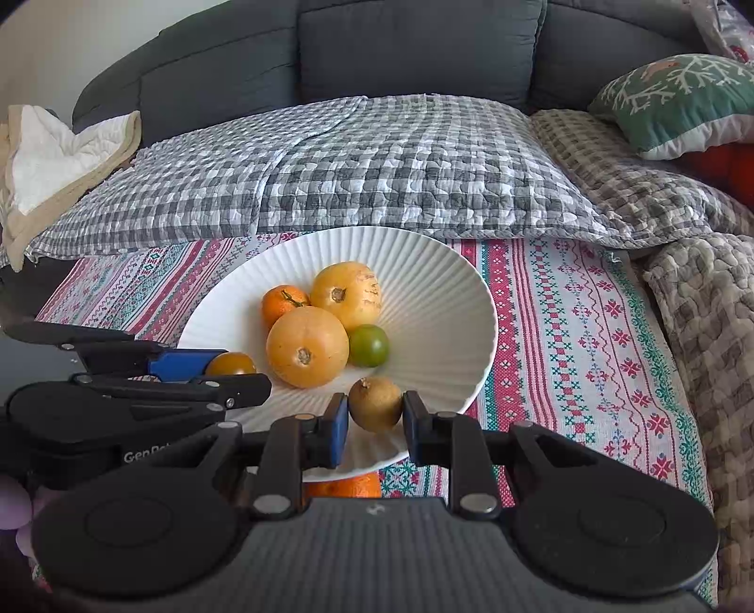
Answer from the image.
Is the green tomato at 367,341 positioned on the right or on the left of the patterned cloth at 582,365, as seen in the image? Format: JSON
=> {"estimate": "left"}
Is the green tomato at 367,341 too wide for the fingers, given they open to 4.6 cm? Format: JSON
=> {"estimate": false}
